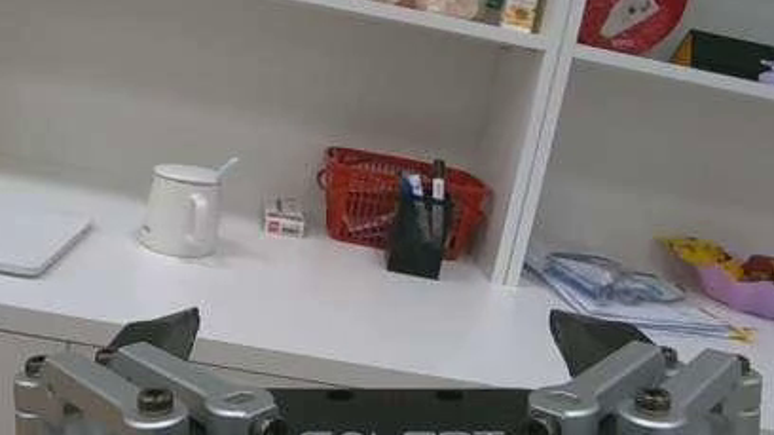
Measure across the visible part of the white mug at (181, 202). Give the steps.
Real span ≈ 8.5 cm
Edges: (147, 195), (218, 210)
Span in pixels = √((218 − 147)² + (210 − 195)²) = 73 px
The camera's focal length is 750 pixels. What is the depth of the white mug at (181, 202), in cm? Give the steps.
Depth = focal length × real span ÷ span in pixels = 750 × 8.5 ÷ 73 = 87.3 cm
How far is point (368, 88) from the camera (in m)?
1.217
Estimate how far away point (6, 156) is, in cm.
120.0
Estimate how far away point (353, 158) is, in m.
1.219
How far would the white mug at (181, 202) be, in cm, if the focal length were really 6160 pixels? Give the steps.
Depth = focal length × real span ÷ span in pixels = 6160 × 8.5 ÷ 73 = 717.3 cm
